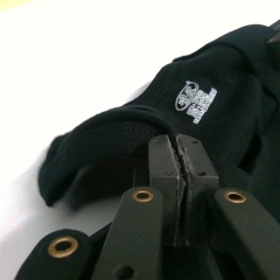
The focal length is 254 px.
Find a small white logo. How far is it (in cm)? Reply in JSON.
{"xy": [197, 100], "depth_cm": 17.6}
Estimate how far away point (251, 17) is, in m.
0.367
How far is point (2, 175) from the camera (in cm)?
16.9
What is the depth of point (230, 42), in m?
0.186
